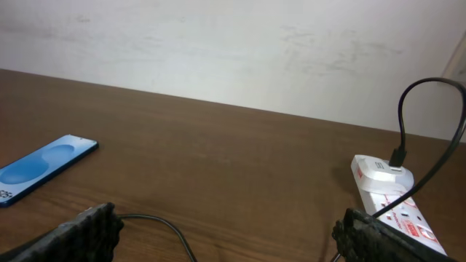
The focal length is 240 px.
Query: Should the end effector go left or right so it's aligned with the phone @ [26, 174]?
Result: Should be left.
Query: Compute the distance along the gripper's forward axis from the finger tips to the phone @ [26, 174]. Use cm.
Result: Roughly 20.6 centimetres ahead of the tips.
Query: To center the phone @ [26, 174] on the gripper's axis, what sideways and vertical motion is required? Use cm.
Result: Move 29.5 centimetres to the left and 12.6 centimetres down.
